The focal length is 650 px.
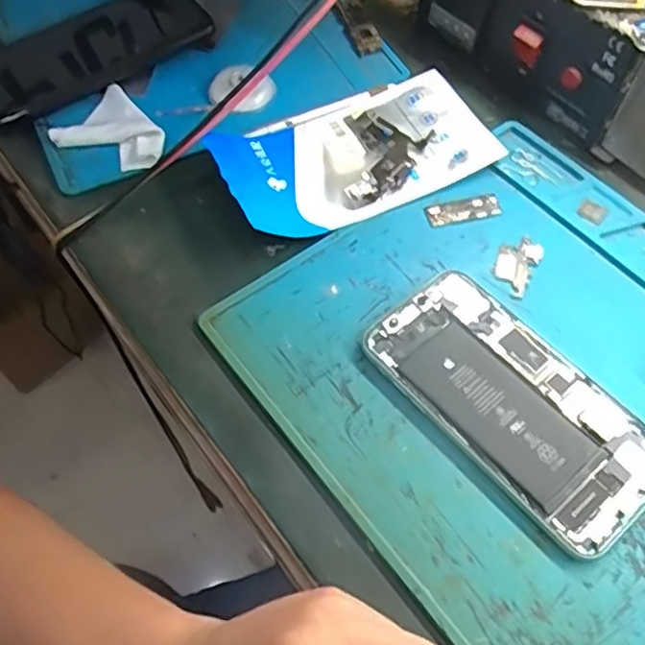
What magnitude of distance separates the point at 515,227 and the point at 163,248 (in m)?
0.204

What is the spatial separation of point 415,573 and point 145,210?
0.836 feet

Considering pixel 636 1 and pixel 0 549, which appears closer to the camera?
pixel 0 549

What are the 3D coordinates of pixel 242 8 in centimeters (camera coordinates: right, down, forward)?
(-6.1, -23.8, 49.1)

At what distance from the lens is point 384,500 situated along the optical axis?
11.68 inches

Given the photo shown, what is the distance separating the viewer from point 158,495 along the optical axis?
47.12 inches

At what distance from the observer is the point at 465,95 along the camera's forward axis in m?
0.437

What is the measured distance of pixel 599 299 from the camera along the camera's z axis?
1.157 ft

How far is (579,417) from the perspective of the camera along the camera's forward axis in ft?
1.021

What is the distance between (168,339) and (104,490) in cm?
97.0

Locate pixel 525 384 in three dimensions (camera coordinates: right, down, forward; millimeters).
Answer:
(101, 31, 321)

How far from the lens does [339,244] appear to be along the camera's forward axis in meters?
0.372

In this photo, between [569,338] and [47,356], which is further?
[47,356]

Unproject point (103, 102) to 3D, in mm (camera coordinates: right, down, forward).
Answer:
(-142, -143, 421)

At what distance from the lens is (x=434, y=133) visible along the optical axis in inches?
16.07

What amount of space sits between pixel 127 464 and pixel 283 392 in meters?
0.966

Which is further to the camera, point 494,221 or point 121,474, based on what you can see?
point 121,474

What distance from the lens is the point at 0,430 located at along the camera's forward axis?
1.184 meters

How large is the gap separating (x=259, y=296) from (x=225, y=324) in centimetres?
2.7

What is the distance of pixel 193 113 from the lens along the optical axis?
1.372ft

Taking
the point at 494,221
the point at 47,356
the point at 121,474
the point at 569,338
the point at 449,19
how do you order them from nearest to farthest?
the point at 569,338
the point at 494,221
the point at 449,19
the point at 47,356
the point at 121,474

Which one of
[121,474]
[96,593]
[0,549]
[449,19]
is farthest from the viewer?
[121,474]

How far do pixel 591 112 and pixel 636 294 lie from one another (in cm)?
11.1
